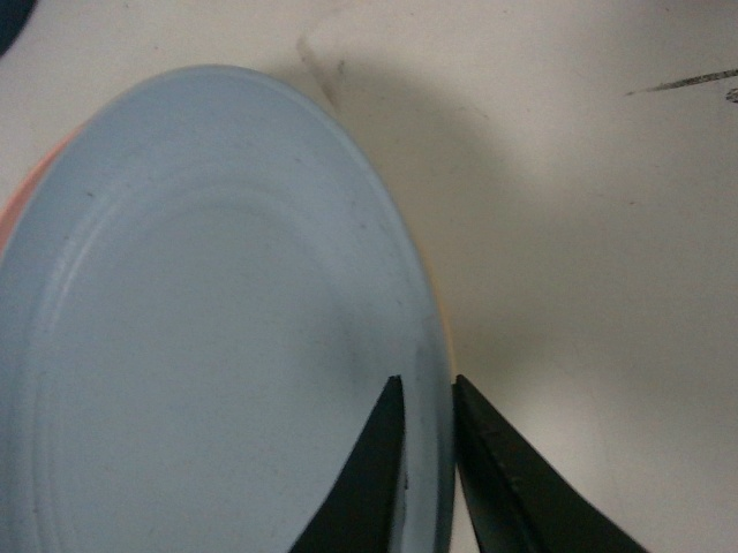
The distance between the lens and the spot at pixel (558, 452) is 0.136m.
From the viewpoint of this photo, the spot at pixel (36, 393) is 0.186m away.
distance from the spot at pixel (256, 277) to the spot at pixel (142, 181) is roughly 0.068m
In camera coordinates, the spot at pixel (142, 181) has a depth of 0.172m.
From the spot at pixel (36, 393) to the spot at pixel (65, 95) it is 0.174m.
